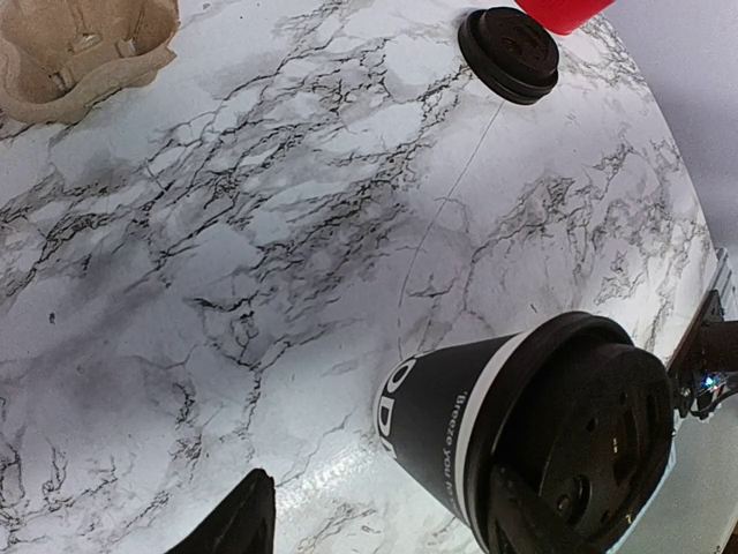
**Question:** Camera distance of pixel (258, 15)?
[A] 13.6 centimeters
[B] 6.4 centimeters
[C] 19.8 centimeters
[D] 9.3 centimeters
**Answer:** [C]

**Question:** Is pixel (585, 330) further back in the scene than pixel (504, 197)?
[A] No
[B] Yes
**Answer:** [A]

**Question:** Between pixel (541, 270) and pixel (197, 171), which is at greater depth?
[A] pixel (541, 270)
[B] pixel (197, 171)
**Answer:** [A]

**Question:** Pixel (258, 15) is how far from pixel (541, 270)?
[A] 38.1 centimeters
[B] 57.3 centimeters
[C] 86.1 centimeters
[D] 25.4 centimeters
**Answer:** [D]

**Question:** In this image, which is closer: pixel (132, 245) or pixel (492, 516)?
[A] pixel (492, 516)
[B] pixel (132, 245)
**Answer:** [A]

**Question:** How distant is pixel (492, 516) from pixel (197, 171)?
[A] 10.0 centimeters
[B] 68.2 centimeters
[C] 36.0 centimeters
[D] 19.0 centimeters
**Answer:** [D]

